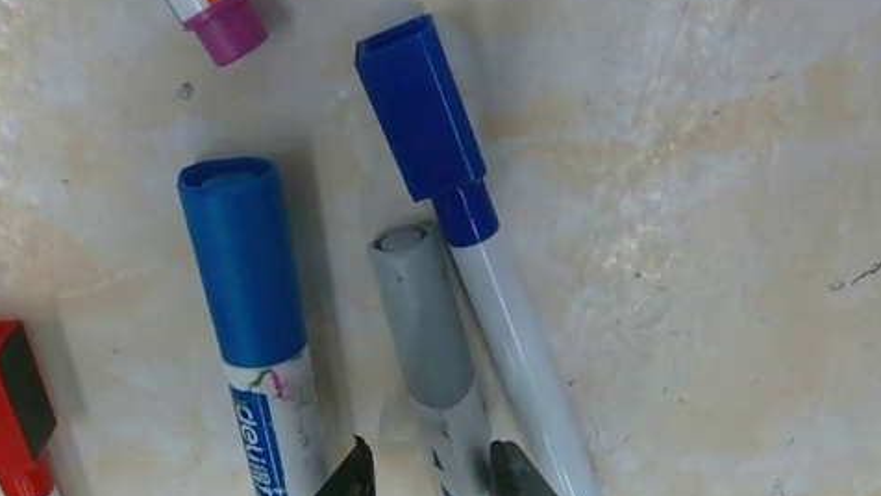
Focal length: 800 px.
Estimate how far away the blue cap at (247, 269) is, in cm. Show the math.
Real size ≈ 3.3 cm
Opposite edges: (223, 159), (268, 365)
Size in the image = √((268 − 223)² + (365 − 159)²) = 211 px
Distance = focal length × real size / size in the image = 800 × 3.3 / 211 = 12.5 cm
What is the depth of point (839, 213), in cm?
13.8
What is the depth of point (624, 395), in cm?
15.5
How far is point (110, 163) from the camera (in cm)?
12.6
